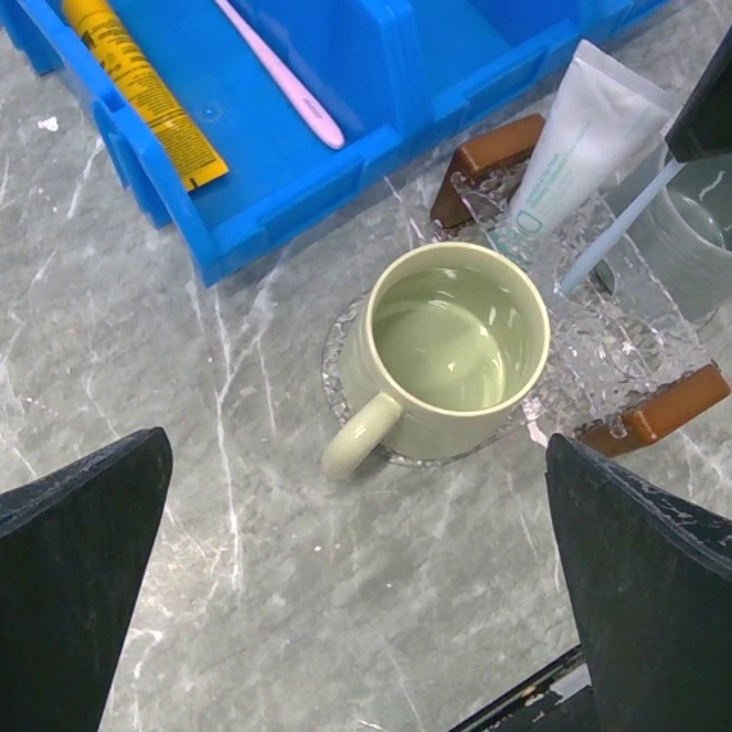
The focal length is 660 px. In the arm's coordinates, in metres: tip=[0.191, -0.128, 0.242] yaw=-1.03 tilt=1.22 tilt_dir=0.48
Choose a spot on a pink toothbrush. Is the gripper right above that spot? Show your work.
Pink toothbrush: pixel (279, 69)
Going straight down, the gripper lands at: (308, 536)
Offset right in the image ≈ -0.033 m
Offset up in the image ≈ 0.303 m
Image right, in the arm's axes = (cos(yaw), sin(yaw)) = (cos(-1.03), sin(-1.03)) = (0.515, -0.857)
Image up, in the arm's axes = (-sin(yaw), cos(yaw)) = (0.857, 0.515)
Move = offset right * image right + offset up * image up = -0.033 * (0.515, -0.857) + 0.303 * (0.857, 0.515) = (0.243, 0.184) m
New position = tip + move = (0.191, -0.128) + (0.243, 0.184) = (0.434, 0.056) m
Length of the move = sqrt(0.243^2 + 0.184^2) = 0.305 m
Lined up (within 0.02 m)? 0.305 >= 0.02, so no
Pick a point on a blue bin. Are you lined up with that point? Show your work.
Blue bin: pixel (348, 171)
Going straight down, the gripper lands at: (308, 536)
Offset right in the image ≈ 0.012 m
Offset up in the image ≈ 0.199 m
Image right, in the arm's axes = (cos(yaw), sin(yaw)) = (cos(-1.03), sin(-1.03)) = (0.515, -0.857)
Image up, in the arm's axes = (-sin(yaw), cos(yaw)) = (0.857, 0.515)
Move = offset right * image right + offset up * image up = 0.012 * (0.515, -0.857) + 0.199 * (0.857, 0.515) = (0.177, 0.092) m
New position = tip + move = (0.191, -0.128) + (0.177, 0.092) = (0.368, -0.036) m
Length of the move = sqrt(0.177^2 + 0.092^2) = 0.199 m
Lined up (within 0.02 m)? 0.199 >= 0.02, so no
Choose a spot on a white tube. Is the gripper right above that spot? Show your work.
White tube: pixel (581, 145)
Going straight down, the gripper lands at: (308, 536)
Offset right in the image ≈ 0.114 m
Offset up in the image ≈ 0.168 m
Image right, in the arm's axes = (cos(yaw), sin(yaw)) = (cos(-1.03), sin(-1.03)) = (0.515, -0.857)
Image up, in the arm's axes = (-sin(yaw), cos(yaw)) = (0.857, 0.515)
Move = offset right * image right + offset up * image up = 0.114 * (0.515, -0.857) + 0.168 * (0.857, 0.515) = (0.203, -0.011) m
New position = tip + move = (0.191, -0.128) + (0.203, -0.011) = (0.394, -0.139) m
Length of the move = sqrt(0.203^2 + (-0.011)^2) = 0.203 m
Lined up (within 0.02 m)? 0.203 >= 0.02, so no
